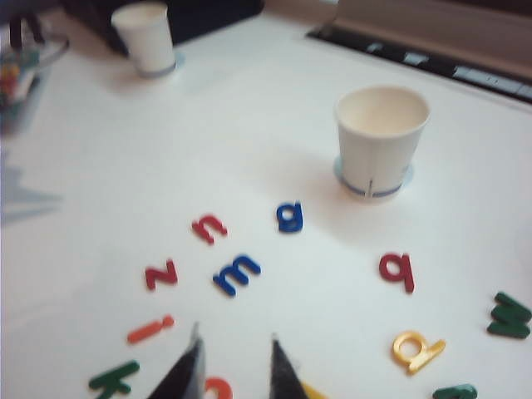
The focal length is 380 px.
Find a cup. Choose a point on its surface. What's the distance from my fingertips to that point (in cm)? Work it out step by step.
Where the fingertips would meet: pixel (235, 345), depth ≈ 9.6 cm
Cup: pixel (381, 120), depth ≈ 33.7 cm
Forward = object depth - fingertip depth = 33.7 - 9.6 = 24.1 cm
Right of the fingertips ≈ 10.7 cm
Down from the fingertips ≈ -10.7 cm
Straight-line distance = sqrt(forward^2 + right^2 + down^2) = sqrt(24.1^2 + 10.7^2 + (-10.7)^2) = 28.5 cm
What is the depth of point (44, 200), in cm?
37.4
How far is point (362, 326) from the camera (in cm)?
26.2
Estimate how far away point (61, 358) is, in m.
0.261
